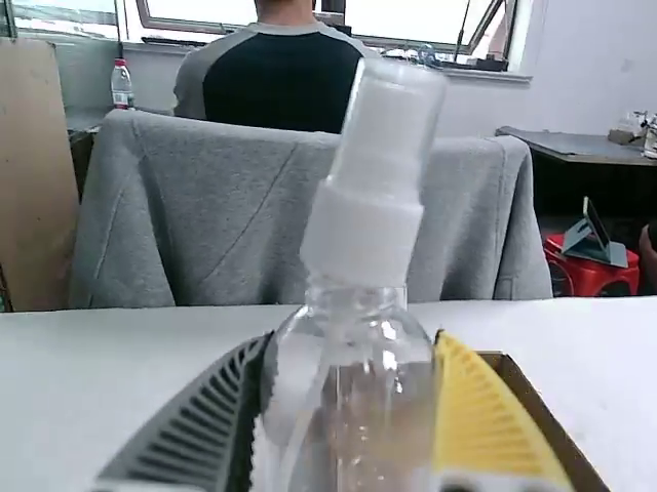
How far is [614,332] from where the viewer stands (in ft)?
1.608

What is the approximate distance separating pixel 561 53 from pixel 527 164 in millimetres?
2009

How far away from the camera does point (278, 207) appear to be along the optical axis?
0.493 m

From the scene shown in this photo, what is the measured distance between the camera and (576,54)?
7.084 feet

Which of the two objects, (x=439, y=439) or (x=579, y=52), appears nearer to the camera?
(x=439, y=439)

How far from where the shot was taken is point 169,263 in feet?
1.718

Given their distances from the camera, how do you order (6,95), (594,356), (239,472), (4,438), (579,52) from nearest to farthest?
(239,472), (4,438), (594,356), (6,95), (579,52)

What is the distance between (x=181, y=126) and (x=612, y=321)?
0.501 m

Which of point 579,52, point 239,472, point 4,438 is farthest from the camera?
point 579,52

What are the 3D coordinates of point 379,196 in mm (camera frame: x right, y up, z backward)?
(10, 10, -90)

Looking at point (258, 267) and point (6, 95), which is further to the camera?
point (6, 95)

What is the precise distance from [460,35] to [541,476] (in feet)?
7.812

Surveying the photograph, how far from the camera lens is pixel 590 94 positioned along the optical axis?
222.7 centimetres

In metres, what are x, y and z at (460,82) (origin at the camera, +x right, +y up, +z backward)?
(0.616, 0.782, -2.198)

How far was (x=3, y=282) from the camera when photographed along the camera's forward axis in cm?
87.0

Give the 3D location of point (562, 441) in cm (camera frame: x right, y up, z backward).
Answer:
(15.7, -13.1, -31.5)

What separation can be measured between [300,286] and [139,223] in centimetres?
18.6

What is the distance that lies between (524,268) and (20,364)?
21.40 inches

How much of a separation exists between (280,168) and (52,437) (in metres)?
0.299

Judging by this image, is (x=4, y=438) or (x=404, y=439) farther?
(x=4, y=438)

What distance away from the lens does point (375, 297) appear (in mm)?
96

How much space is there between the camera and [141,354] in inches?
17.07

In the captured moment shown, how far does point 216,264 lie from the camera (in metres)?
0.518
